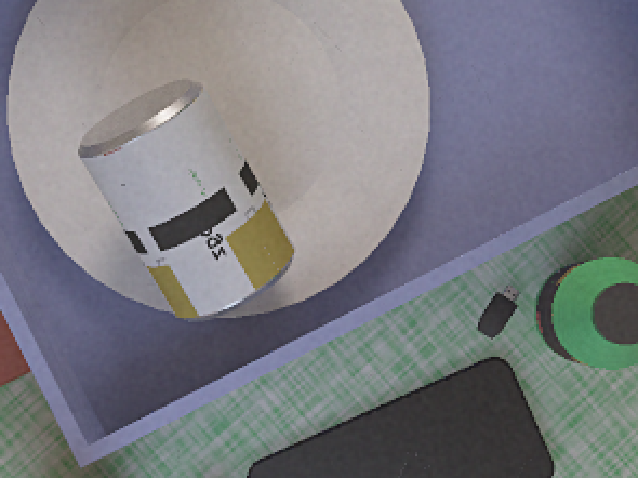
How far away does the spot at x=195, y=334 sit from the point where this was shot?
105 cm
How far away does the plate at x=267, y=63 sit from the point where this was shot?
105 cm
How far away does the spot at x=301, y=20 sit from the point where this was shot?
105 cm
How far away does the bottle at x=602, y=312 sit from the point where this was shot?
88 cm
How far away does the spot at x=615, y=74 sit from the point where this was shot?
105 cm
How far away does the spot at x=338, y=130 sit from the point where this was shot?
105 cm
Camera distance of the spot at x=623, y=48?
105 cm
